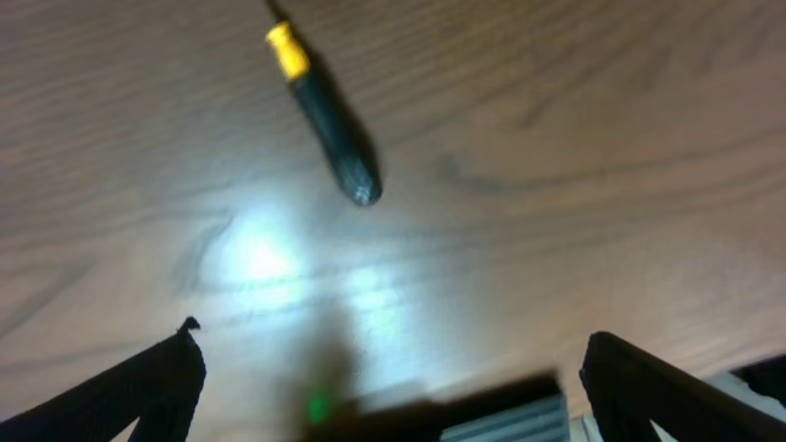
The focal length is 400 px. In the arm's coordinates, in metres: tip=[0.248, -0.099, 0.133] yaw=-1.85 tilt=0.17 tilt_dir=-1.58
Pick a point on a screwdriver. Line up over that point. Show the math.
Screwdriver: at (334, 123)
Going straight down, the gripper lands at: (350, 195)
Gap right in the picture ≈ -0.006 m
Gap up in the picture ≈ 0.037 m
Picture right, in the arm's axes = (cos(yaw), sin(yaw)) = (cos(-1.85), sin(-1.85)) = (-0.276, -0.961)
Picture up, in the arm's axes = (-sin(yaw), cos(yaw)) = (0.961, -0.276)
Move = gap right · picture right + gap up · picture up = -0.006 · (-0.276, -0.961) + 0.037 · (0.961, -0.276) = (0.037, -0.004) m
Target = tip + move = (0.248, -0.099) + (0.037, -0.004) = (0.285, -0.103) m
Distance to move = √(0.037² + (-0.004)²) = 0.037 m
Lined up before the move (within 0.02 m)? 0.037 ≥ 0.02, so no
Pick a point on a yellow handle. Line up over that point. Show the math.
Yellow handle: at (290, 54)
Going straight down, the gripper lands at: (350, 195)
Gap right in the picture ≈ -0.026 m
Gap up in the picture ≈ 0.069 m
Picture right, in the arm's axes = (cos(yaw), sin(yaw)) = (cos(-1.85), sin(-1.85)) = (-0.276, -0.961)
Picture up, in the arm's axes = (-sin(yaw), cos(yaw)) = (0.961, -0.276)
Move = gap right · picture right + gap up · picture up = -0.026 · (-0.276, -0.961) + 0.069 · (0.961, -0.276) = (0.073, 0.006) m
Target = tip + move = (0.248, -0.099) + (0.073, 0.006) = (0.321, -0.093) m
Distance to move = √(0.073² + 0.006²) = 0.073 m
Lined up before the move (within 0.02 m)? 0.073 ≥ 0.02, so no
